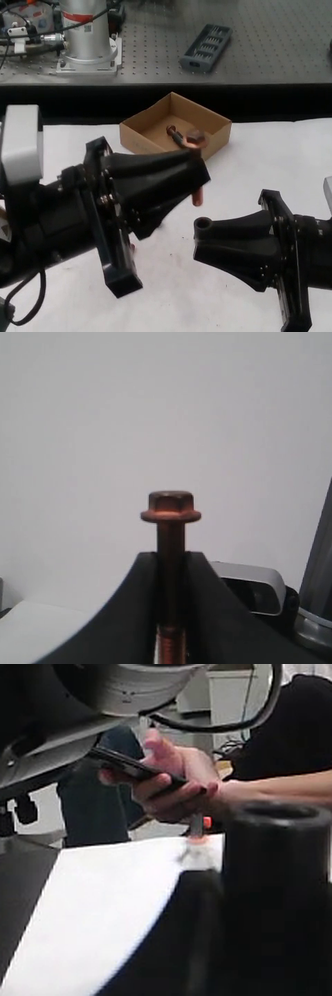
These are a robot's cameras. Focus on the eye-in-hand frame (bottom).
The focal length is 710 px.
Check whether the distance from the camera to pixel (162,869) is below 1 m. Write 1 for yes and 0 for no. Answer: 1
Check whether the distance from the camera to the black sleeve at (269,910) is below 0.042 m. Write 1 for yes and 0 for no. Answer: 0
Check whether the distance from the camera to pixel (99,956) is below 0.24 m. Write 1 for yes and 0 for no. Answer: 0
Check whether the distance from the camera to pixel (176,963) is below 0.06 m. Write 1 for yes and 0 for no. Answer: 0
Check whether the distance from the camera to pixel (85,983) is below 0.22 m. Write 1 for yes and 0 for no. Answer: 0
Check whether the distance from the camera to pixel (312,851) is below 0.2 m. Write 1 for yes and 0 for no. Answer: 1
